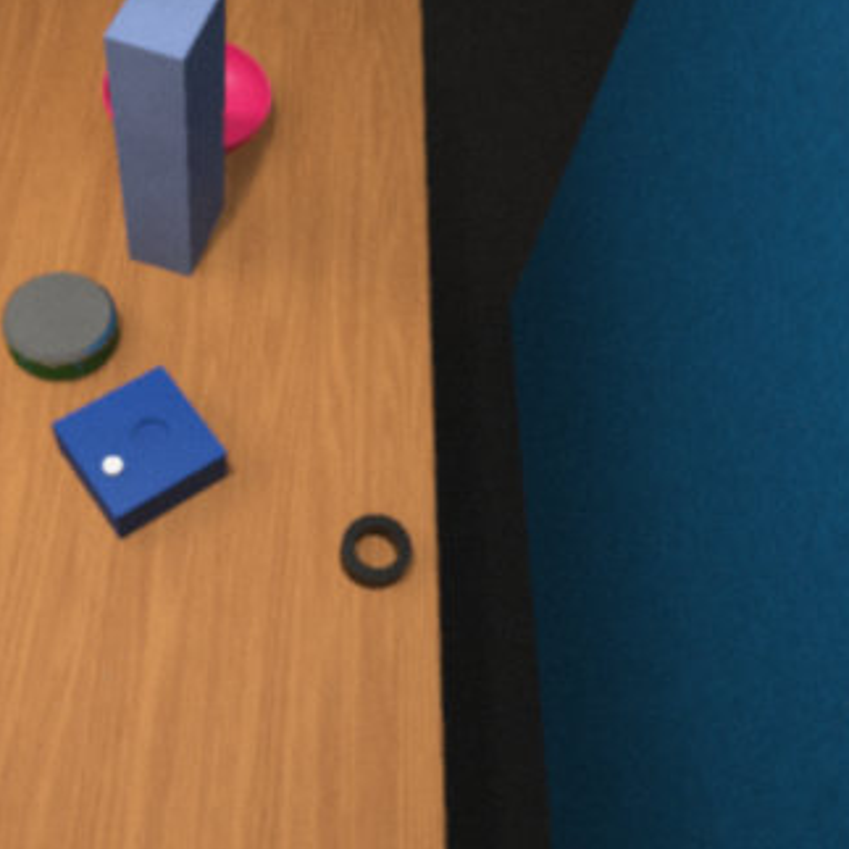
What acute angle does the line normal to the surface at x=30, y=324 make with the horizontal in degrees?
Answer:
90
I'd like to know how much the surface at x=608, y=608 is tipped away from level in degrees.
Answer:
90
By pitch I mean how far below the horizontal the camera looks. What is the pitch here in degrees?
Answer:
59
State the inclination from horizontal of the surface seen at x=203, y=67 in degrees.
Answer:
90
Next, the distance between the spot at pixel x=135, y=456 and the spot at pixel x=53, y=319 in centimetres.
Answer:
13
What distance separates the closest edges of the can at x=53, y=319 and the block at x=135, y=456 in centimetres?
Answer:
4
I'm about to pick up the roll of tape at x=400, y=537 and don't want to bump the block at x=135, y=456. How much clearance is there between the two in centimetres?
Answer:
10
